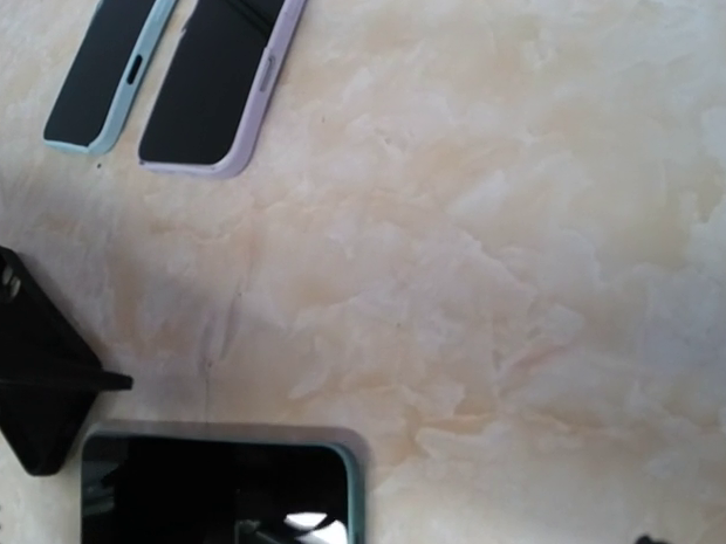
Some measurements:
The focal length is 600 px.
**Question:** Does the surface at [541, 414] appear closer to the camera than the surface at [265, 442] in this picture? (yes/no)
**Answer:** yes

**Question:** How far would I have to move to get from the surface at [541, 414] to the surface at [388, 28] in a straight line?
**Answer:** They're about 17.8 cm apart.

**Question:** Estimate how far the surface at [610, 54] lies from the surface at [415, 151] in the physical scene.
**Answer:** 8.4 cm or so.

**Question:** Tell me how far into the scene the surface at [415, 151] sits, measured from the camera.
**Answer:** About 23.4 cm from the camera.

